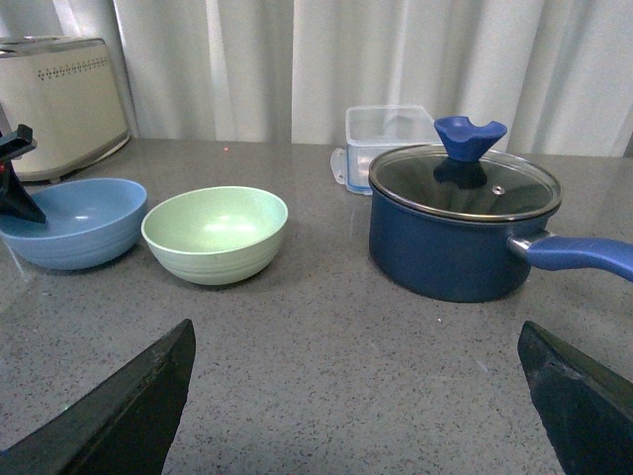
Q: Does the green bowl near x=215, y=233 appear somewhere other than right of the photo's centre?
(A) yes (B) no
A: (A)
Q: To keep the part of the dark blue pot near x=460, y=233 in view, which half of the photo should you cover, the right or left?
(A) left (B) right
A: (A)
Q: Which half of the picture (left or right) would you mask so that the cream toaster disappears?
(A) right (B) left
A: (B)
